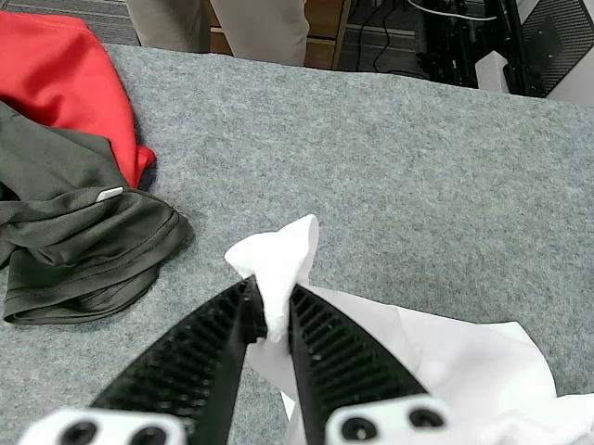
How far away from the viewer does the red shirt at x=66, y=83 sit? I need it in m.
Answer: 0.365
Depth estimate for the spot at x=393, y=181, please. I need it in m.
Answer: 0.372
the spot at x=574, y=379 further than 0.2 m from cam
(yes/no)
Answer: Yes
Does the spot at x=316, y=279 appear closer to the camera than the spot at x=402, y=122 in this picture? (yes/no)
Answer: Yes
